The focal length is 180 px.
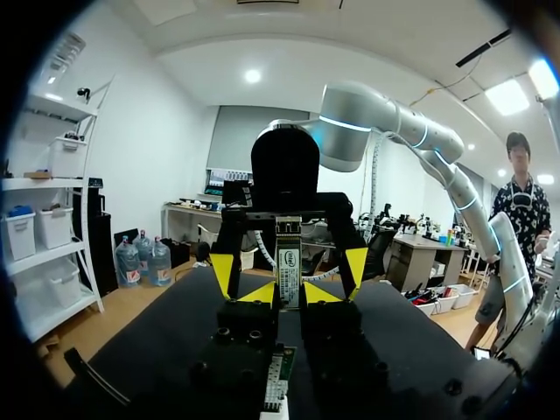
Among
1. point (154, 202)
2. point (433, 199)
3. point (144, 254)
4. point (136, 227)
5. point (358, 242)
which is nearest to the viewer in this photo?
point (358, 242)

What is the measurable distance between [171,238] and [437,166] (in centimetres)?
319.0

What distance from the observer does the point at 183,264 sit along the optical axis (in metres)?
2.115

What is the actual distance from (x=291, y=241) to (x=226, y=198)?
2.853 meters

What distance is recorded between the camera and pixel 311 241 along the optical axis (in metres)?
2.606

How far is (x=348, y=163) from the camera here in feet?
1.017

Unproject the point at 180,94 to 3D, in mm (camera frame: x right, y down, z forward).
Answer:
(-1617, -1783, 1975)

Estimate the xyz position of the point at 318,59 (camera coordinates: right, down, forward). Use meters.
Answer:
(0.307, -1.623, 1.403)

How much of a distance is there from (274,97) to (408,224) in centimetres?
260.4

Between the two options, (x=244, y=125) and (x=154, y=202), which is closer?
(x=154, y=202)

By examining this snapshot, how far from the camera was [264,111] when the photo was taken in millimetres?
2883

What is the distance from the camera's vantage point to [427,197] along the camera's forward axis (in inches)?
100.79

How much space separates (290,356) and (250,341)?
7.6cm

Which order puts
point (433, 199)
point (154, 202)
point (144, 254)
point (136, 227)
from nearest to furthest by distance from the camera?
1. point (144, 254)
2. point (136, 227)
3. point (154, 202)
4. point (433, 199)

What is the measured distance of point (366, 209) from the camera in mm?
2922

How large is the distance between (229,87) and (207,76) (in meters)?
0.409

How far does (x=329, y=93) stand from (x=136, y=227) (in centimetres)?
252.6

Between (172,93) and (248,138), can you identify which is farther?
(248,138)

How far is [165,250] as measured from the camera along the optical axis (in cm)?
150.8

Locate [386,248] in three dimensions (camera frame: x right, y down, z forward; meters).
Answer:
(1.008, 0.352, 1.692)

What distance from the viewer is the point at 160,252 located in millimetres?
1451

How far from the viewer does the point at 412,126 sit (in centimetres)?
28.5
